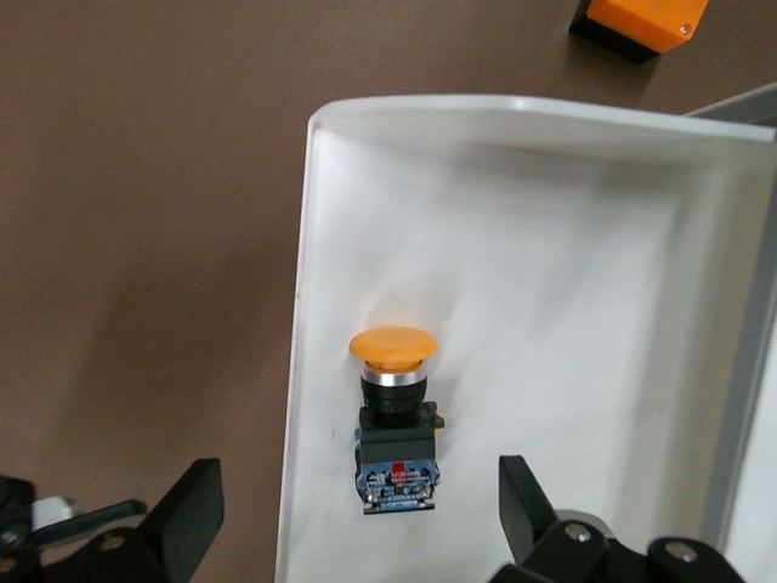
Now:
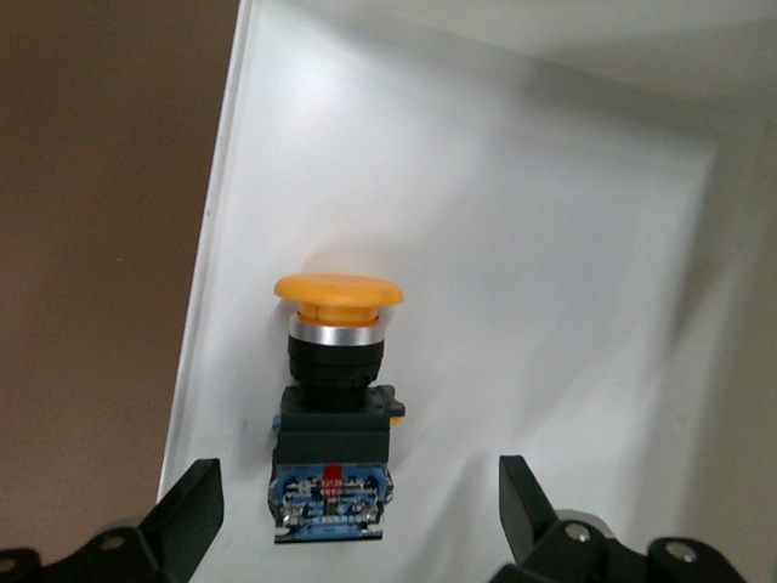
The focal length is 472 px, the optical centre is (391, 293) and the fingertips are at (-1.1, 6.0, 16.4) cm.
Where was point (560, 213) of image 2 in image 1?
[554, 264]
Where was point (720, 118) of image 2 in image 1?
[681, 175]
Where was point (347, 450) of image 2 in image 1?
[406, 453]
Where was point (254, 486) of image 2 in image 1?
[343, 476]
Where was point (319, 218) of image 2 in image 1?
[375, 288]
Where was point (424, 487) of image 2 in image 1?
[463, 469]
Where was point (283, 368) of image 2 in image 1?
[358, 395]
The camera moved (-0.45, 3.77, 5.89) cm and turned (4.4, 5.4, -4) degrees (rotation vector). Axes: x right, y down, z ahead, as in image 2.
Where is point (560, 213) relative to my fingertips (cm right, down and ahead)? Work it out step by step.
Same point in image 1: (554, 264)
Lens distortion: small
With the camera's turn undone = (554, 264) rotated by (-4.4, -5.4, 4) degrees = (506, 310)
Parallax in y = 310 - 213 = 97 px
Pixels from centre = 310 - 293 = 17 px
Depth = (focal length * move down - pixels from centre * move ahead) / parallax = (472 * 3.77 - 17 * 5.89) / 97 = (1779.44 - 100.13) / 97 = 1679.31 / 97 = 17.3 cm
Right of the camera = (x - centre x) * depth / focal length = (560 - 391) * 17.3 / 472 = 6.2 cm
Down from the camera = (y - centre y) * depth / focal length = (213 - 293) * 17.3 / 472 = -2.9 cm
From the fingertips = (right, down, depth) - fingertips = (6.2, -2.9, 17.3) - (-1.1, 6.0, 16.4) = (7.3, -8.9, 0.9) cm
If I closed now, would that point be between the fingertips? no
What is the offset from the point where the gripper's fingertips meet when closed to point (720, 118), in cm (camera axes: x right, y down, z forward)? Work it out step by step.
Same point in image 1: (681, 175)
Lens distortion: small
With the camera's turn undone = (681, 175) rotated by (-4.4, -5.4, 4) degrees = (625, 235)
Parallax in y = 235 - 118 = 117 px
Pixels from centre = 235 - 293 = -58 px
Depth = (focal length * move down - pixels from centre * move ahead) / parallax = (472 * 3.77 - (-58) * 5.89) / 117 = (1779.44 - (-341.62)) / 117 = 2121.06 / 117 = 18.1 cm
Right of the camera ~ 12.8 cm
Down from the camera ~ -6.8 cm
From the fingertips = (right, down, depth) - fingertips = (12.8, -6.8, 18.1) - (-1.1, 6.0, 16.4) = (13.9, -12.8, 1.7) cm
If I closed now, would that point be between the fingertips? no
